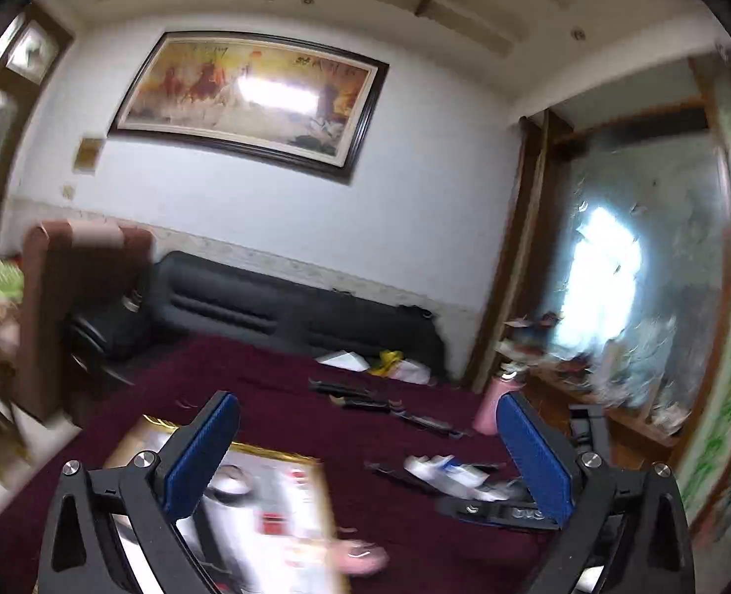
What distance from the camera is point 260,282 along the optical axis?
1582 millimetres

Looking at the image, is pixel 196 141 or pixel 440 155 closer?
pixel 196 141

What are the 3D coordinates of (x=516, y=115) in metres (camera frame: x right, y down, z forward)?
(1.202, -1.464, 1.884)

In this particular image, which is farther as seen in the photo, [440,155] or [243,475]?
[440,155]

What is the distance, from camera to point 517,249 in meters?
1.78

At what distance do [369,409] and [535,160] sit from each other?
2133 millimetres

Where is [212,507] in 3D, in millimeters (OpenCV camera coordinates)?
(-162, 220, 232)

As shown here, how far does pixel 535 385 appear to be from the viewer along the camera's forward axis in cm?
119.6

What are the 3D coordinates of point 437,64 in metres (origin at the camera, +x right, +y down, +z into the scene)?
(0.560, -1.809, 1.794)

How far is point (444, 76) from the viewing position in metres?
1.81

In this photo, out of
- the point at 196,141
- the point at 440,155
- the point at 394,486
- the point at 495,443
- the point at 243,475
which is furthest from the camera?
the point at 440,155

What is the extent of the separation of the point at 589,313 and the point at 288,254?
1713 millimetres

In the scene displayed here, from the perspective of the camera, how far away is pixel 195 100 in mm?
1490

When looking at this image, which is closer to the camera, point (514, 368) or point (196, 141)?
point (514, 368)

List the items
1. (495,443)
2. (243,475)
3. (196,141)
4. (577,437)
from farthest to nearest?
1. (196,141)
2. (495,443)
3. (243,475)
4. (577,437)

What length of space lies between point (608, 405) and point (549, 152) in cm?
162.6

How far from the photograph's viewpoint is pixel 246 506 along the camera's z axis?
0.832 feet

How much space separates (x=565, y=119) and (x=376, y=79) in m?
1.43

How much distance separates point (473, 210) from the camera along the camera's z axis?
1965 mm

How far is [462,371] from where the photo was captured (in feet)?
6.37

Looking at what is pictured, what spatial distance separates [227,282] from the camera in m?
1.51

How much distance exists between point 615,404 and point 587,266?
0.79 m

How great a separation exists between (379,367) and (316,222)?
931 mm
